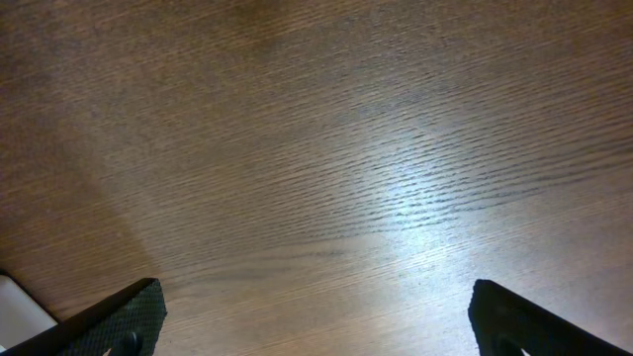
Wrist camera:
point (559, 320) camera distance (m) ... 0.07
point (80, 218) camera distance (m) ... 0.17
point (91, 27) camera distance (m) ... 0.13
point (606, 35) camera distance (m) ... 0.16
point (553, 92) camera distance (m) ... 0.17
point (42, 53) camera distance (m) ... 0.13
